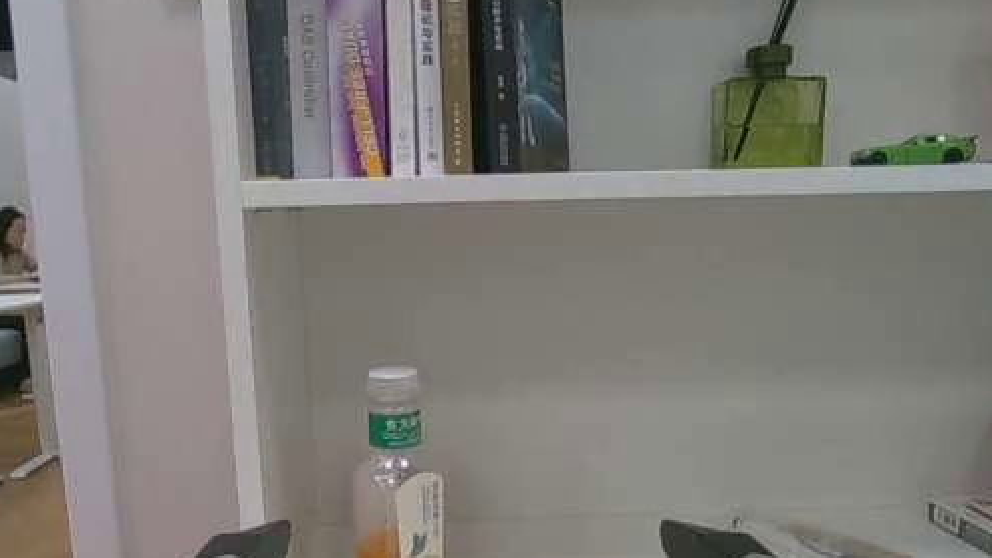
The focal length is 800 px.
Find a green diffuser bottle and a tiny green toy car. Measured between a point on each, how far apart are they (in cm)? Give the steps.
Green diffuser bottle: pixel (767, 111), depth ≈ 72.3 cm
Tiny green toy car: pixel (928, 150), depth ≈ 56.0 cm
Offset in the image plane ≈ 9.0 cm
Depth offset = 72.3 - 56.0 = 16.3 cm
Total distance = √(offset in the image plane² + depth offset²) = √(9.0² + 16.3²) = 18.6 cm
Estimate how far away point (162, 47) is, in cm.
74.7
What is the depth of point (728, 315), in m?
0.797
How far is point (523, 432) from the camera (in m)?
0.818
